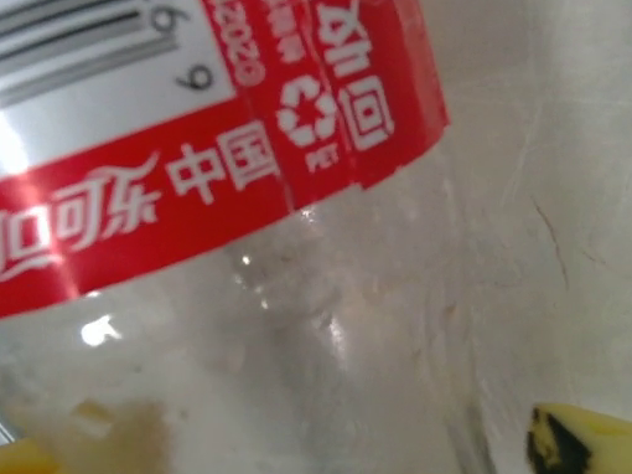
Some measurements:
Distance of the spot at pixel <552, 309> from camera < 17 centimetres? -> Yes
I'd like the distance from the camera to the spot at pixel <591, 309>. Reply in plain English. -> The camera is 8.9 centimetres from the spot at pixel <591, 309>.
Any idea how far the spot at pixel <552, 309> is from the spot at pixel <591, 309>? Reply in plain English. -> ~0.7 centimetres
